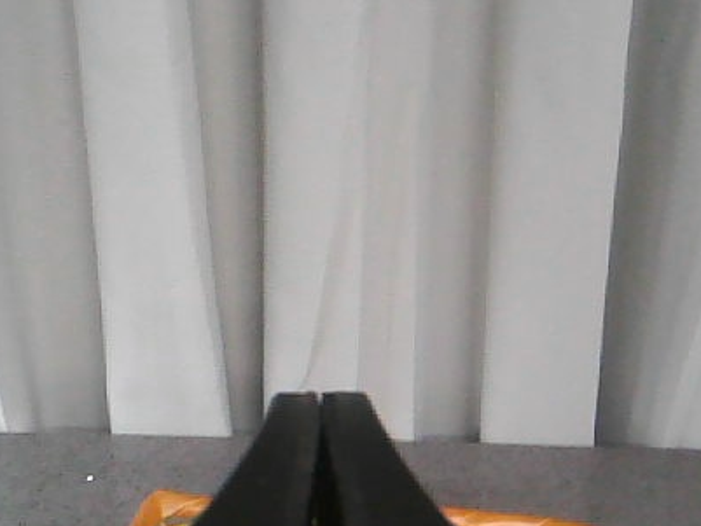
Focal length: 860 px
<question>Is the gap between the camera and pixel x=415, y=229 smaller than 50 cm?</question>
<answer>no</answer>
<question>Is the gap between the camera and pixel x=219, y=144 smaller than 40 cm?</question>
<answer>no</answer>
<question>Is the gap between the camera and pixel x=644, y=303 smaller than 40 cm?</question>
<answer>no</answer>
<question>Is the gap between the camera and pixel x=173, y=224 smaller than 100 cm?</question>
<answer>yes</answer>
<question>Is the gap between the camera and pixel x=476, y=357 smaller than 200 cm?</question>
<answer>yes</answer>
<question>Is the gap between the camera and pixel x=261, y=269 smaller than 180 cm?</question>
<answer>yes</answer>
